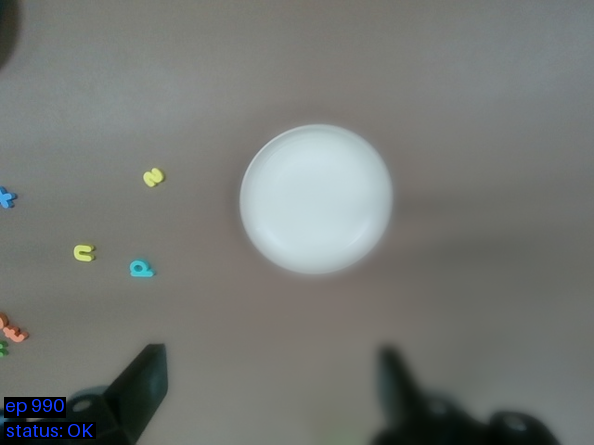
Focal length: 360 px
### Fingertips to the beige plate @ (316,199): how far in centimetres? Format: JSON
{"answer_cm": 33.9}

